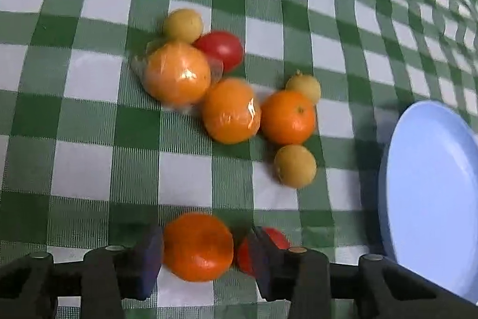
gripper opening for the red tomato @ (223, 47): 2.9cm
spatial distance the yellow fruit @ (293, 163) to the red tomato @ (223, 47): 8.6cm
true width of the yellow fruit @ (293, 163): 2.7cm
